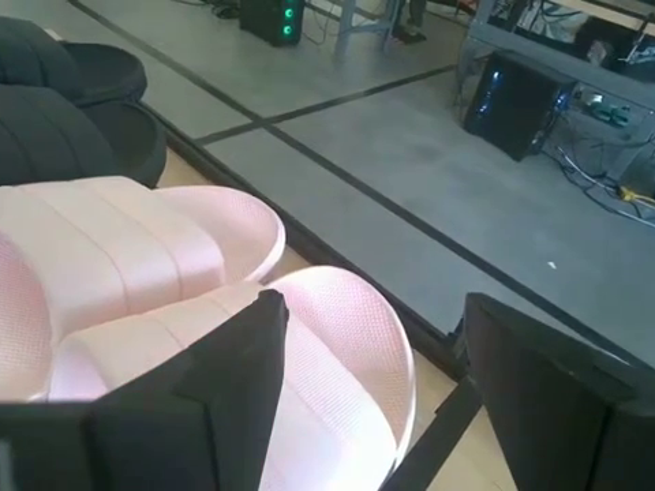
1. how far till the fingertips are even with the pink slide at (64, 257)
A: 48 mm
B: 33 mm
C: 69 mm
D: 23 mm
A
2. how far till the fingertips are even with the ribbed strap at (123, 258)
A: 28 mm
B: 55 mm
B
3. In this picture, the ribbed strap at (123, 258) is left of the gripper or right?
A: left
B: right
A
